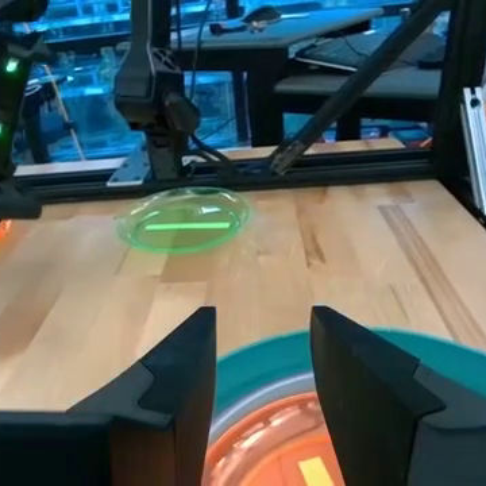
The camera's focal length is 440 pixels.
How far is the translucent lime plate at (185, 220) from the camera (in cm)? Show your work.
True span ≈ 16.3 cm
Edge pixels: (116, 220), (246, 220)
Span in the image = 246 − 116 = 130 px
Distance = focal length × true span ÷ span in the image = 440 × 16.3 ÷ 130 = 55.2 cm
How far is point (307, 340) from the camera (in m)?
0.276
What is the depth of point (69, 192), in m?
0.602
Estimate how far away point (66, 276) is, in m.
0.447
